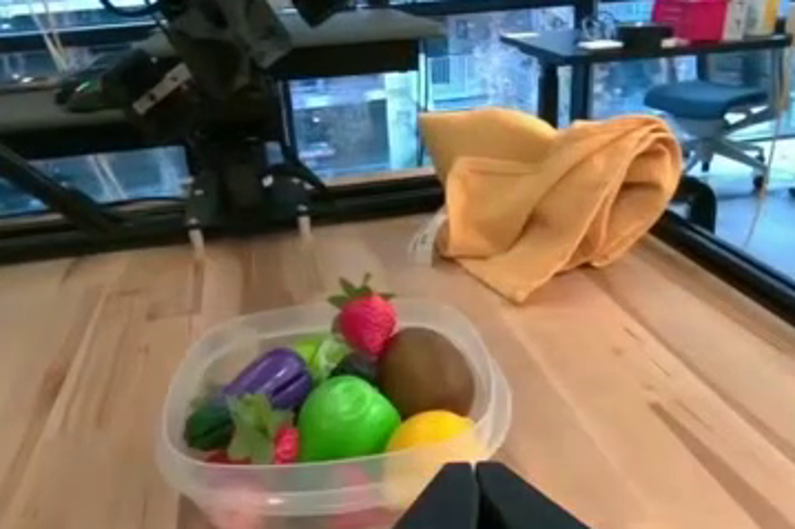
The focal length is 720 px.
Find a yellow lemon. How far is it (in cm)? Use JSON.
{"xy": [435, 434], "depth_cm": 33.0}
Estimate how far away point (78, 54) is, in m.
3.284
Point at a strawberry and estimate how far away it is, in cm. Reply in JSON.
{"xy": [366, 319], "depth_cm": 39.2}
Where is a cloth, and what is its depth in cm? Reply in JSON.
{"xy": [559, 193], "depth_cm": 58.5}
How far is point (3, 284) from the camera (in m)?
0.640
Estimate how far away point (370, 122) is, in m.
3.437
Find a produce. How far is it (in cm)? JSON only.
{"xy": [426, 370], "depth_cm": 37.2}
